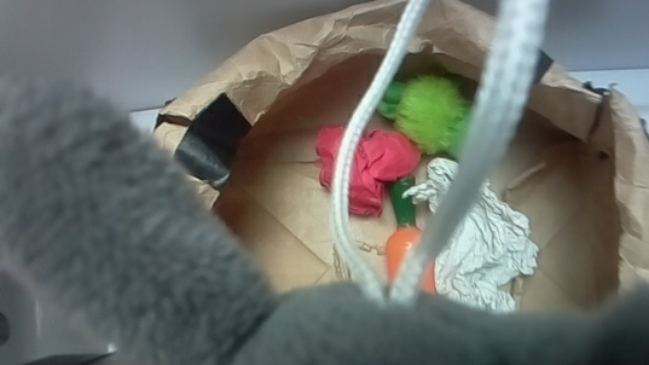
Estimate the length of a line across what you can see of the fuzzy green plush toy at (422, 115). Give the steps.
Actual size: about 4.2 cm
Edge pixels: (415, 143), (433, 74)
Apparent size = sqrt((433 - 415)^2 + (143 - 74)^2) = 71 px
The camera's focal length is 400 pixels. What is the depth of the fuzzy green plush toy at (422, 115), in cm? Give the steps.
Depth = focal length * actual size / apparent size = 400 * 4.2 / 71 = 23.7 cm
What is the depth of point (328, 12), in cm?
18.8
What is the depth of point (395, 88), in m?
0.244
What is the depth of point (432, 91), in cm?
23.6
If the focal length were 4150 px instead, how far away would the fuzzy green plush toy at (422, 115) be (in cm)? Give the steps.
Depth = focal length * actual size / apparent size = 4150 * 4.2 / 71 = 245.5 cm
